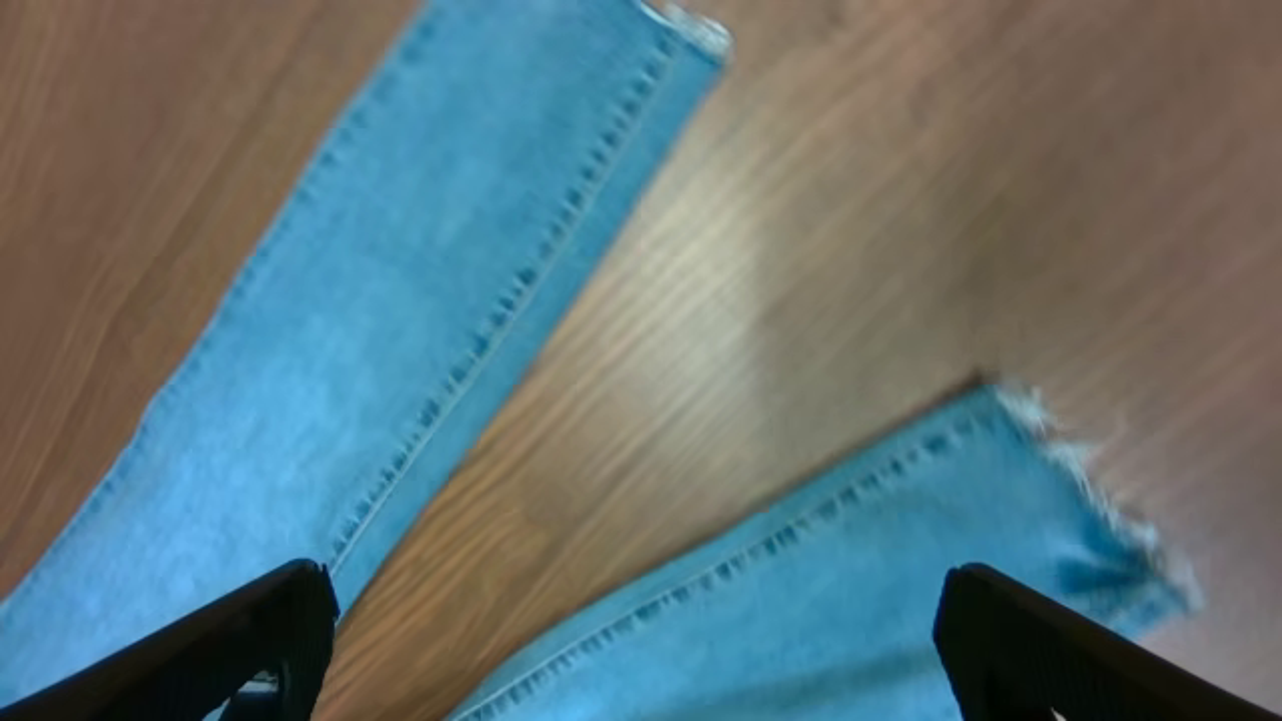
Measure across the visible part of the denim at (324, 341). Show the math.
Real span ≈ 17.0 cm
Edges: (235, 280), (471, 443)
Span in pixels = √((471 − 235)² + (443 − 280)²) = 287 px
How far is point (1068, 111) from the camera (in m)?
0.26
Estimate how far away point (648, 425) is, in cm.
32.8
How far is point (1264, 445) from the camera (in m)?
0.26
